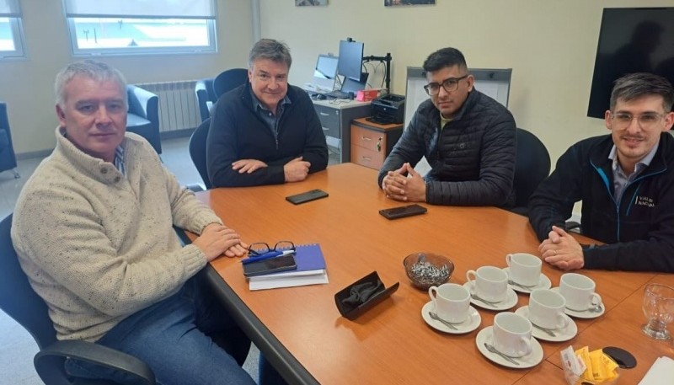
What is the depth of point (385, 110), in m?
4.148
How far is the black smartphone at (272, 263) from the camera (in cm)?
127.5
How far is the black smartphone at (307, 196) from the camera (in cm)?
185.4
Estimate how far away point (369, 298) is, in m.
1.111
